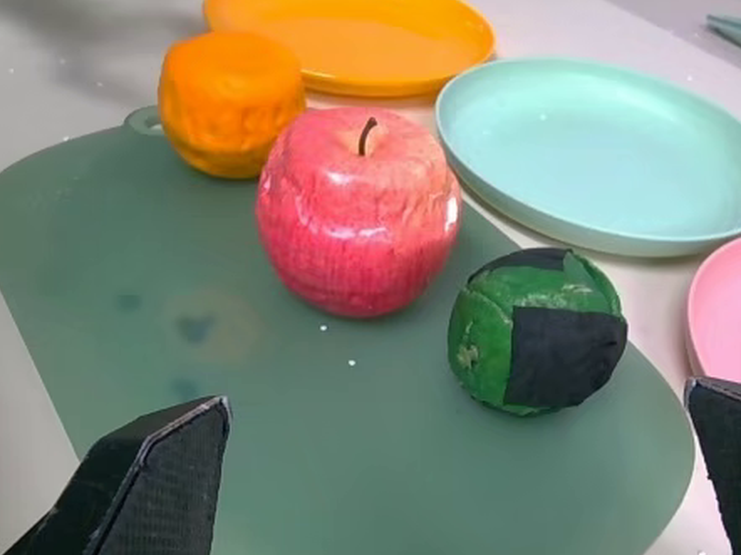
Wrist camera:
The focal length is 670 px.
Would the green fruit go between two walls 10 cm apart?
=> Yes
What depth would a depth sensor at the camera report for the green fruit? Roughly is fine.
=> 21 cm
